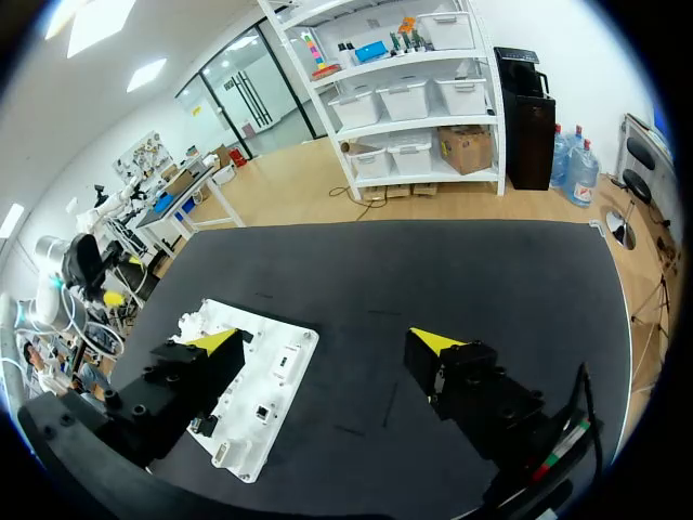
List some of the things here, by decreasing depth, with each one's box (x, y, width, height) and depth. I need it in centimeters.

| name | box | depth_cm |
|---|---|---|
| cardboard box | [212, 145, 19, 23] | 315.8 |
| cardboard box | [362, 186, 25, 16] | 163.4 |
| cardboard box | [165, 170, 29, 26] | 153.2 |
| cardboard box | [387, 184, 23, 14] | 151.0 |
| white storage bin | [349, 147, 44, 32] | 142.6 |
| cardboard box | [413, 183, 24, 13] | 140.0 |
| white metal shelf | [355, 156, 144, 31] | 130.7 |
| white storage bin | [388, 131, 44, 45] | 128.1 |
| white storage bin | [328, 86, 54, 43] | 117.1 |
| cardboard box | [439, 126, 53, 48] | 108.9 |
| white metal shelf | [336, 105, 161, 36] | 102.9 |
| white storage bin | [376, 76, 53, 45] | 100.3 |
| white storage bin | [435, 78, 51, 38] | 86.5 |
| white plastic panel | [172, 300, 146, 183] | 24.6 |

